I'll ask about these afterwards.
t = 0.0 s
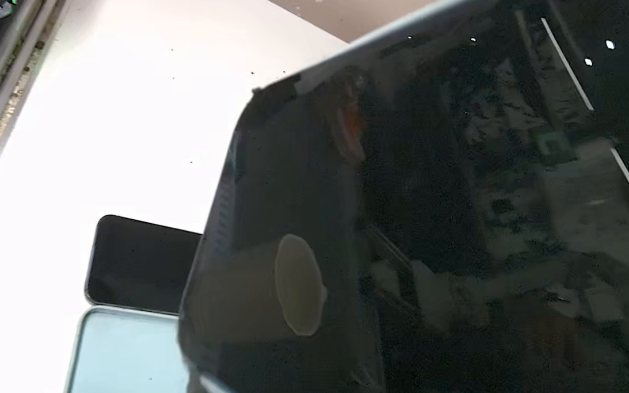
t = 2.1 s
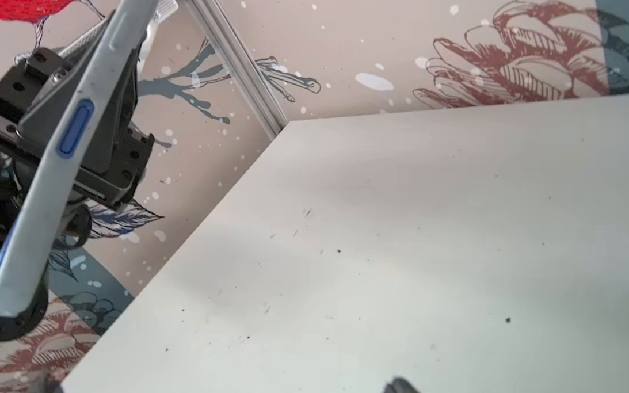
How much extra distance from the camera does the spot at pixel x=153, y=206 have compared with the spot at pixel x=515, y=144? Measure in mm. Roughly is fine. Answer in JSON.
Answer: {"answer_mm": 224}
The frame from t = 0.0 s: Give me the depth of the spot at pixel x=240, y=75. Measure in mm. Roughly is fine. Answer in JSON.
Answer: {"answer_mm": 485}
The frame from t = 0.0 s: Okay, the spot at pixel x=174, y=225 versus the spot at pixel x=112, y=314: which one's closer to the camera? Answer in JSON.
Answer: {"answer": "spot at pixel x=112, y=314"}
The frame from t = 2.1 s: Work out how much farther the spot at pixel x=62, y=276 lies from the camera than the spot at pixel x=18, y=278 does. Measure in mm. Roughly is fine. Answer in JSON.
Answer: {"answer_mm": 510}
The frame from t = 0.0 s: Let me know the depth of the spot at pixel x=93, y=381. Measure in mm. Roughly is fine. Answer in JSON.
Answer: {"answer_mm": 251}
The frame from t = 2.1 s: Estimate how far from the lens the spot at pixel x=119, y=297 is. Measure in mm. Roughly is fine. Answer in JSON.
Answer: {"answer_mm": 681}
